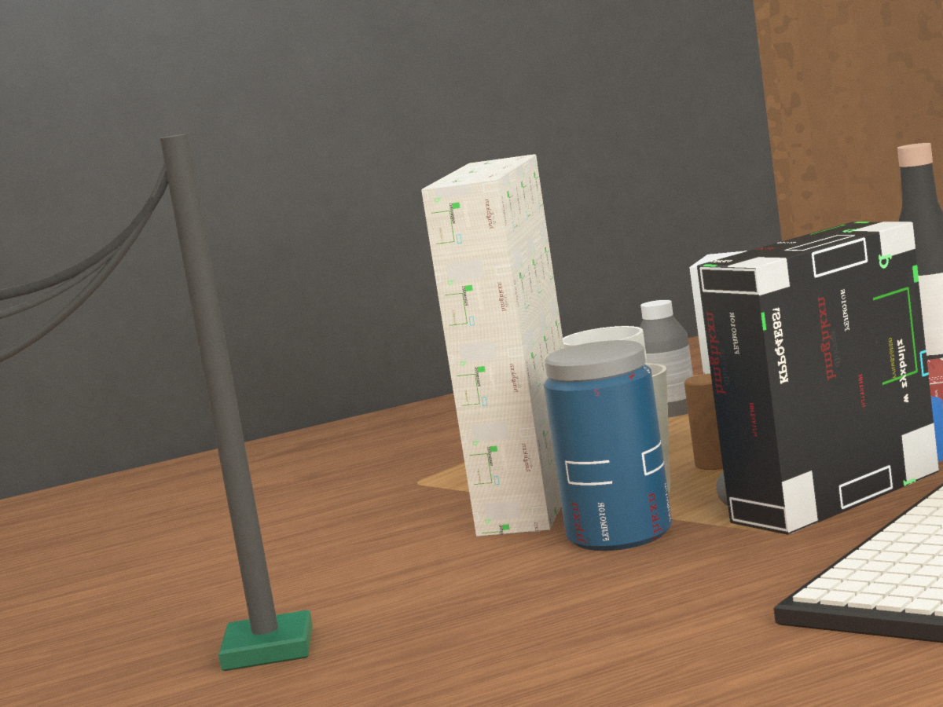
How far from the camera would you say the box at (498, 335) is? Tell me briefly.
Looking through the camera, the box at (498, 335) is about 1.35 m away.

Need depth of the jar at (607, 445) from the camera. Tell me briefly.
The range from the camera to the jar at (607, 445) is 1.28 m.

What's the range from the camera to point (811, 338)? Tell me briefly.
The distance between the lens and point (811, 338) is 1.27 m.

